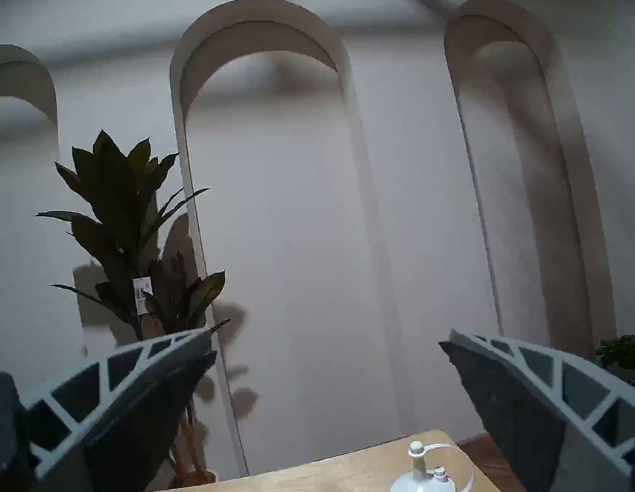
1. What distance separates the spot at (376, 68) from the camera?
Approximately 5.2 feet
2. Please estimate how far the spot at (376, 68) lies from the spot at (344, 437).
Approximately 5.9 feet
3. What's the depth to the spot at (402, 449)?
Approximately 1.6 feet
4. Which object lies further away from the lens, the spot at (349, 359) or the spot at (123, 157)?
The spot at (349, 359)
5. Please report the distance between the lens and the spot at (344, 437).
Approximately 5.6 feet
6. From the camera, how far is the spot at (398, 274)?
Approximately 5.1 feet
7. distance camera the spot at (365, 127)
Approximately 5.1 feet
